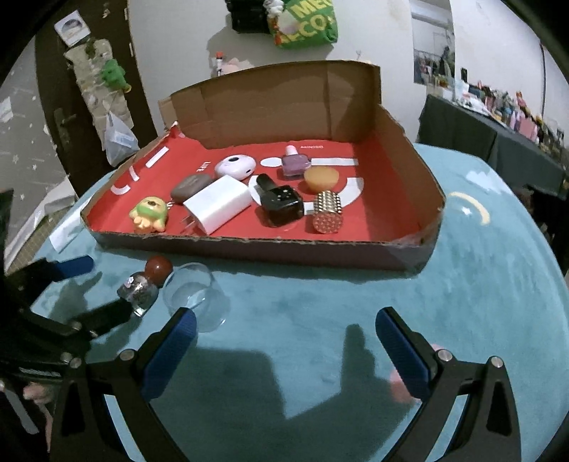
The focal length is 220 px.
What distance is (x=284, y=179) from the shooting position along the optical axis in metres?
0.255

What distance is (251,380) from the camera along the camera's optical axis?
0.113 meters

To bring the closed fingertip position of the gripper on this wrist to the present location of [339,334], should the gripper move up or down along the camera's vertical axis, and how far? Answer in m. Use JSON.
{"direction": "down", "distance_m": 0.019}

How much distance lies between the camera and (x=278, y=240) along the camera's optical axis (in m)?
0.130

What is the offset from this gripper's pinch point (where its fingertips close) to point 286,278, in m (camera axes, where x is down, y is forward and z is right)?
(-0.013, 0.034, 0.000)

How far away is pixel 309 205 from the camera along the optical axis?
0.214 meters

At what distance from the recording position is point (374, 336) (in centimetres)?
12.3

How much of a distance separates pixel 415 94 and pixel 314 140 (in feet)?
3.798

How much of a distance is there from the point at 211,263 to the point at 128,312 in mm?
84

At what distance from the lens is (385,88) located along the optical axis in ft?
2.968

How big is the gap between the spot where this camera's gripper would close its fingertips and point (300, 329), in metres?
0.020

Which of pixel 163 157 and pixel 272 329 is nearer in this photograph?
pixel 272 329

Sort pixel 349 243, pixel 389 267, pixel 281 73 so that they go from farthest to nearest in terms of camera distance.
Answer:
pixel 281 73, pixel 389 267, pixel 349 243

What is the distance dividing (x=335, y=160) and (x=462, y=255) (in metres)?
0.203

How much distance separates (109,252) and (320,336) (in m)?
0.265

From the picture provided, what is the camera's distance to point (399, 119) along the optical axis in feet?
3.356

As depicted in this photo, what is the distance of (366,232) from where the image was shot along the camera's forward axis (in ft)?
0.587

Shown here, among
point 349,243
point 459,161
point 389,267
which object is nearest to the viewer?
point 349,243

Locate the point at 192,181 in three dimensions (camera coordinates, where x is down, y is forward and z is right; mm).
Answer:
(-81, 246, -115)

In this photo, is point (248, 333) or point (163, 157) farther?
point (163, 157)

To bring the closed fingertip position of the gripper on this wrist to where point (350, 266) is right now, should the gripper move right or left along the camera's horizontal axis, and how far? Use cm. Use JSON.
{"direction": "right", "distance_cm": 4.7}

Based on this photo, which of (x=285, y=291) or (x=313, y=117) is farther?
(x=313, y=117)

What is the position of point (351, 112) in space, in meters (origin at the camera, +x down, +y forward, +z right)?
(-0.205, 0.276, 0.101)

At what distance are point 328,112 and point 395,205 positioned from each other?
0.674 feet

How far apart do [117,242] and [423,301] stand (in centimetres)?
29.5

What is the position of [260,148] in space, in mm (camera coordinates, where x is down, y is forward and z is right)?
(-163, 335, -42)

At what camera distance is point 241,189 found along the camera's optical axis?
20.2 centimetres
